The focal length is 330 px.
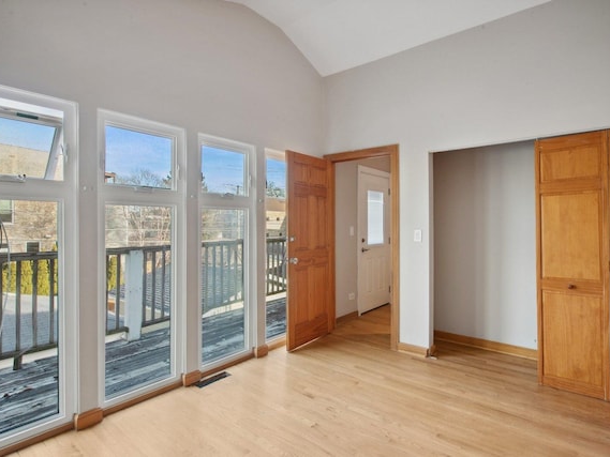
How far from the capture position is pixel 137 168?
2.61m

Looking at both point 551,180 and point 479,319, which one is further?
point 479,319

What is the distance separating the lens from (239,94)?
3.22 m

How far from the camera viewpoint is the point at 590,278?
258 centimetres

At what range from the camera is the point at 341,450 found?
78.7 inches

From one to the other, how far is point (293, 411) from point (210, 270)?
4.71ft

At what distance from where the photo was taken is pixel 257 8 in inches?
130

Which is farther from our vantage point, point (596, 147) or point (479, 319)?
point (479, 319)

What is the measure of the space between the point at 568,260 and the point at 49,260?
12.6 ft

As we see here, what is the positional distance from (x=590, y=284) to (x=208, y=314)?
10.6 ft

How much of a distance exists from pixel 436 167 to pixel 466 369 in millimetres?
2207

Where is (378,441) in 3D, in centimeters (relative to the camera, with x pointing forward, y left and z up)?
(207, -46, -133)

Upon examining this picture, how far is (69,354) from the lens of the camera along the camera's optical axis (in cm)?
220

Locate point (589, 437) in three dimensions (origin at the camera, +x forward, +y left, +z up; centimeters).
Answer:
(209, -181, -133)

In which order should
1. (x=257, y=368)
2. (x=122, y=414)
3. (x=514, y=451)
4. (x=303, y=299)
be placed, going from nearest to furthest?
(x=514, y=451)
(x=122, y=414)
(x=257, y=368)
(x=303, y=299)

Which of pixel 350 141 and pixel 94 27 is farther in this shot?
pixel 350 141

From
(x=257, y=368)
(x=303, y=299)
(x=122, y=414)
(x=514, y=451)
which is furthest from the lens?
(x=303, y=299)

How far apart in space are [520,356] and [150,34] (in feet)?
14.7

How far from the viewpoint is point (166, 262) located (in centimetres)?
279

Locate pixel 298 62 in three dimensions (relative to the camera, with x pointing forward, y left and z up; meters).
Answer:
(3.88, 0.07, 1.93)

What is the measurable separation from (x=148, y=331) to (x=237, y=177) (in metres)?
1.59

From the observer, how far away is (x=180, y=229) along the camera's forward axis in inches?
110

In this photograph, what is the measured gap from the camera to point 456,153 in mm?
3788
